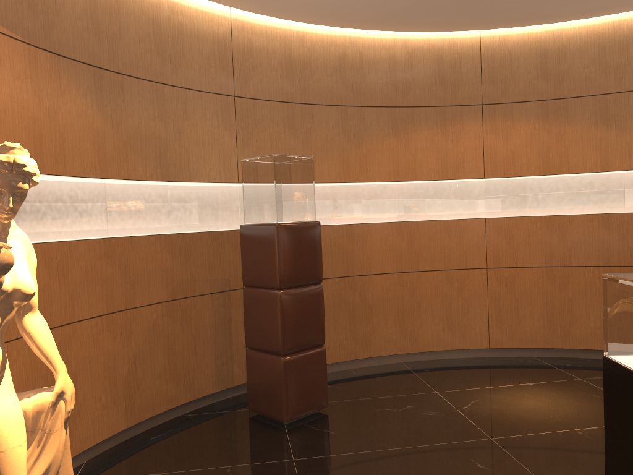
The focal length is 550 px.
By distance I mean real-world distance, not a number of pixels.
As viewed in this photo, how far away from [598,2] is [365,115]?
225 cm

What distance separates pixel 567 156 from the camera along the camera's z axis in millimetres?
5426

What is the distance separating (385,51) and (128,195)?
297 centimetres

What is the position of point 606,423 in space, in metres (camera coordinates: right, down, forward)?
(1.32, 0.84, 2.49)

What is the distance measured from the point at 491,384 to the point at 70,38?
13.9 feet

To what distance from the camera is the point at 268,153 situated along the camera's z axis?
16.2 feet

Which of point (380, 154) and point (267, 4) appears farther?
point (380, 154)

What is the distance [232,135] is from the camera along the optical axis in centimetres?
470

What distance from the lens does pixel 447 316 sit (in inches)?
222

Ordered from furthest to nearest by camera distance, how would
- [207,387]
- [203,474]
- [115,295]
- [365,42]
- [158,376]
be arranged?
[365,42] → [207,387] → [158,376] → [115,295] → [203,474]

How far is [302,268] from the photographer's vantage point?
4105 mm

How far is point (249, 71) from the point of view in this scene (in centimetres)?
482

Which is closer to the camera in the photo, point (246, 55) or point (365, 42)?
point (246, 55)

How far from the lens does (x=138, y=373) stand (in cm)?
396

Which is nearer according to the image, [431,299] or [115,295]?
[115,295]

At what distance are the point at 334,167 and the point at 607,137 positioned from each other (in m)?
2.65

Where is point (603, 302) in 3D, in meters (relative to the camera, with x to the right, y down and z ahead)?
(1.30, 0.29, 2.49)

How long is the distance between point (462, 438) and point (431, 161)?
9.28 feet

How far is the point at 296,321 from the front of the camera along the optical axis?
13.3 ft

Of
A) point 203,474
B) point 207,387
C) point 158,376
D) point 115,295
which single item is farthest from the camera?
point 207,387

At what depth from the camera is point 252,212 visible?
4.19 meters

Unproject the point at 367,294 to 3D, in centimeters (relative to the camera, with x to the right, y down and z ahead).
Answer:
(51, 57, 546)

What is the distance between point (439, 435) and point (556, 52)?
3899 mm
